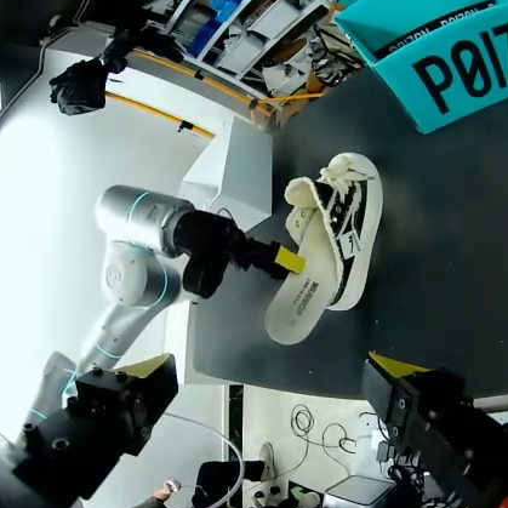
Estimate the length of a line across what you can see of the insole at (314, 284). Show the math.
Physical span ≈ 6.1 cm
Endpoints: (292, 274), (334, 294)
Apparent span = √((334 − 292)² + (294 − 274)²) = 47 px
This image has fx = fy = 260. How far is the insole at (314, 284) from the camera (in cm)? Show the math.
Distance = focal length × physical span ÷ apparent span = 260 × 6.1 ÷ 47 = 33.7 cm
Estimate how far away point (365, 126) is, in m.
0.42
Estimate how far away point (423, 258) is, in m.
0.29
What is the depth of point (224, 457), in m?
1.56
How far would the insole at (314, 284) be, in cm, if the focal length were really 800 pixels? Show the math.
Distance = focal length × physical span ÷ apparent span = 800 × 6.1 ÷ 47 = 103.8 cm
